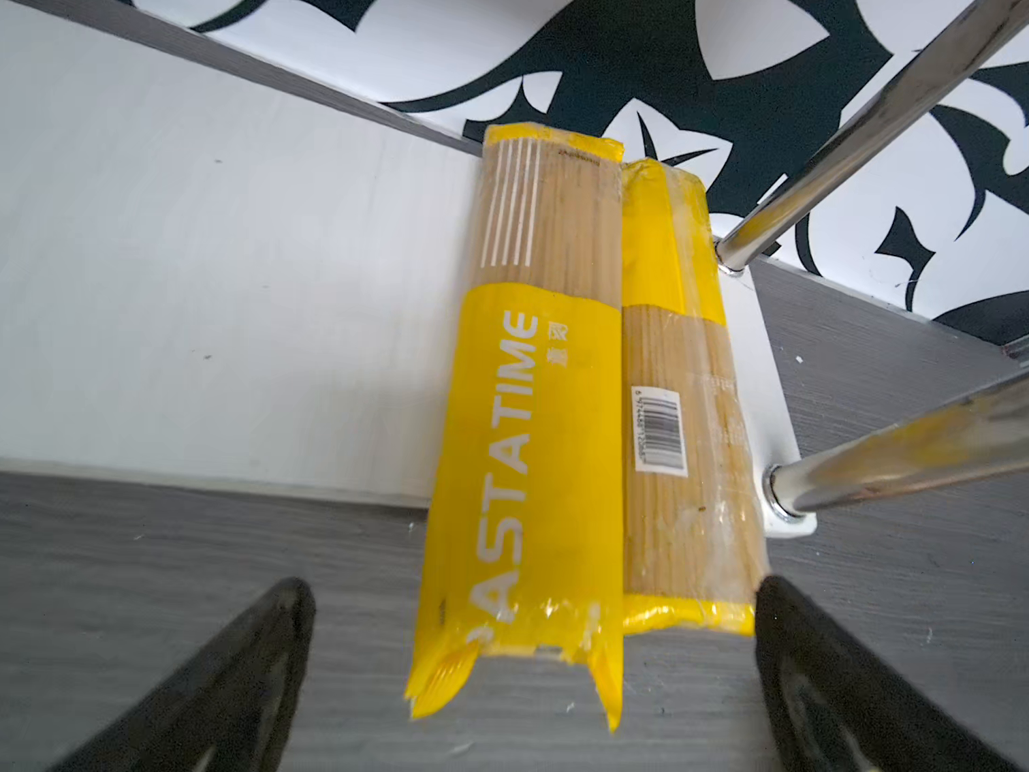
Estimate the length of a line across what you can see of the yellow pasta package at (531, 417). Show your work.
Real size ~ 25.3 cm
Edges: (516, 655), (550, 129)
Apparent size = sqrt((550 - 516)**2 + (655 - 129)**2) = 527 px
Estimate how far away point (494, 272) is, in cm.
22.4
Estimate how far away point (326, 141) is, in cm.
24.9
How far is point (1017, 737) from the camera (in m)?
0.327
